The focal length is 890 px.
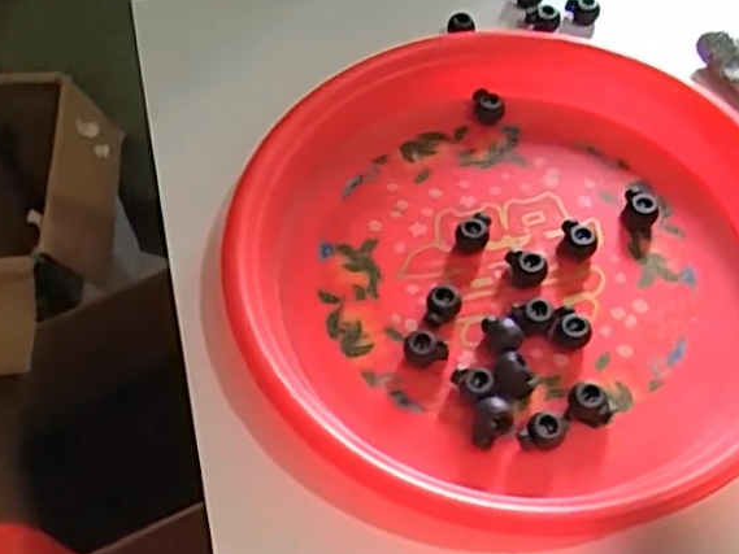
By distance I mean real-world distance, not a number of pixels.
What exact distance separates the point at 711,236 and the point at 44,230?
51.5cm

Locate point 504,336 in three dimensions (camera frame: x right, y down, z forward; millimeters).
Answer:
(58, 25, 377)

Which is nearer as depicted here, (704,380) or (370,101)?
(704,380)

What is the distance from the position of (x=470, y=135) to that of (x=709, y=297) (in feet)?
0.47

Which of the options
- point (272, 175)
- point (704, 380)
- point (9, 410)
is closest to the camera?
point (704, 380)

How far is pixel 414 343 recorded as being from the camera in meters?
0.38

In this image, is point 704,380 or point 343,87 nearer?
point 704,380

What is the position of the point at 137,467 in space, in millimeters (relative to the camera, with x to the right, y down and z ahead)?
(-217, 178, 837)

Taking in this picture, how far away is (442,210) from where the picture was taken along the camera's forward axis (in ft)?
1.41

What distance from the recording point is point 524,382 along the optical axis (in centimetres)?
37.0

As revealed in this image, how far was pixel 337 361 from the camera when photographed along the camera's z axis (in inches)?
15.32

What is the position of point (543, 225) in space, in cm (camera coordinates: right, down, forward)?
(8.4, -2.5, 42.4)

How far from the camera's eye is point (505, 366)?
1.214 ft

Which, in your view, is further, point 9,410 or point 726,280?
point 9,410

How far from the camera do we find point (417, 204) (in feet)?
1.42

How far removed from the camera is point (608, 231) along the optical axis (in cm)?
41.9

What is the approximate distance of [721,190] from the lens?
41.5cm

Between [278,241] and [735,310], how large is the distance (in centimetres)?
21.1

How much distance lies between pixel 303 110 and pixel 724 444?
0.794ft

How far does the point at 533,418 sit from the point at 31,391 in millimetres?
551

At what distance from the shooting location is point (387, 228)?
0.42m

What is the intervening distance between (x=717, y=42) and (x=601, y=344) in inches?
7.73

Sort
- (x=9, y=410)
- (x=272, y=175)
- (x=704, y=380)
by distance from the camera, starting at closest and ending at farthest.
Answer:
(x=704, y=380)
(x=272, y=175)
(x=9, y=410)
